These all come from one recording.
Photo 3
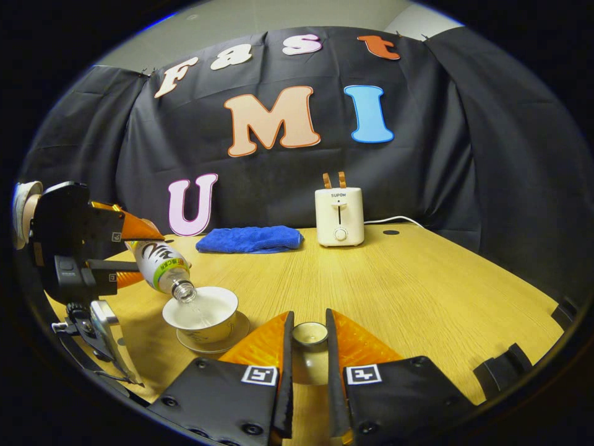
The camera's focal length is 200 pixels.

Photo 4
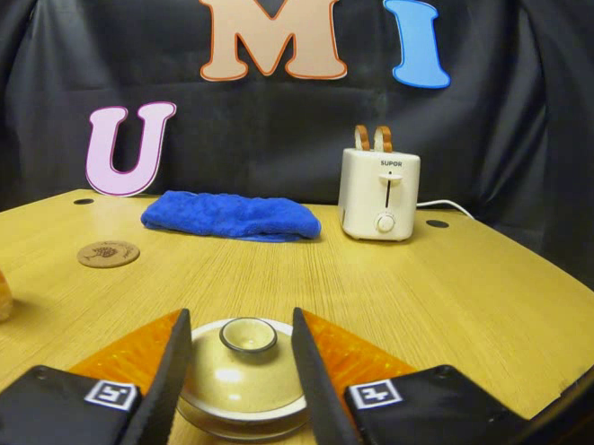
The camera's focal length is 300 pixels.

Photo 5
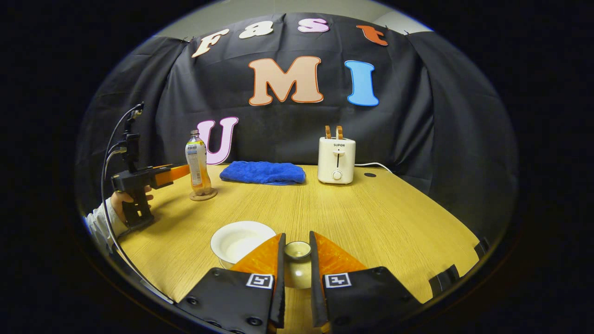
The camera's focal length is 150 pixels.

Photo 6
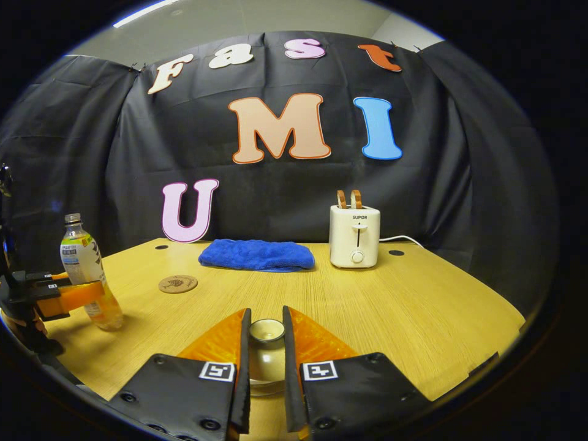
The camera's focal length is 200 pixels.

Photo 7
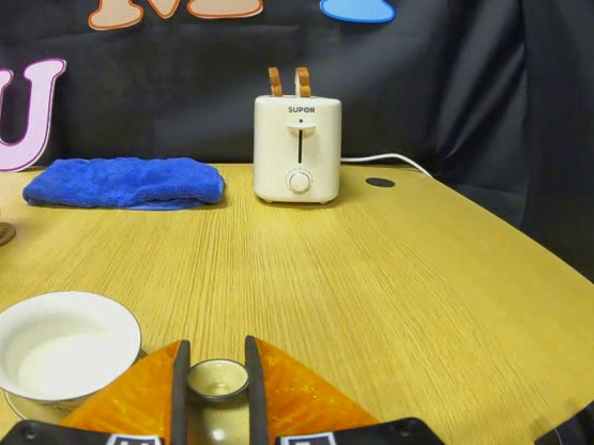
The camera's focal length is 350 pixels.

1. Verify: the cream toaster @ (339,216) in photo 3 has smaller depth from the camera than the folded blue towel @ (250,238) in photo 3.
Yes
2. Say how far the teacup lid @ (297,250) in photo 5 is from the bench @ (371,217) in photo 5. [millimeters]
251
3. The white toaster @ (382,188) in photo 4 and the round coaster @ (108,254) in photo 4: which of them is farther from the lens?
white toaster
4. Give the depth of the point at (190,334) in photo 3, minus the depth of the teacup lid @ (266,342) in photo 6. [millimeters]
41
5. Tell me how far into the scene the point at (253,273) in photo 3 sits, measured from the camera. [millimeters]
407
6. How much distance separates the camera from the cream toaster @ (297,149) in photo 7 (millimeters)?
485
